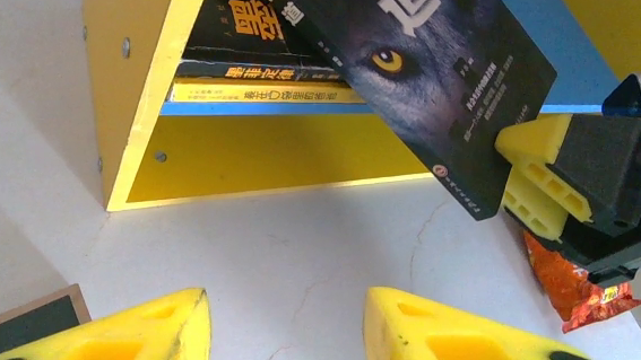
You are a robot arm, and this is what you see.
- Is the list [the yellow-spined book at [256, 94], the wolf-face book at [404, 34]] already sorted by image x from largest to smallest, with x growing rightward?
- No.
- In this photo, which edge of the wolf-face book at [404, 34] faces toward the yellow-spined book at [256, 94]: left or right?
- Left.
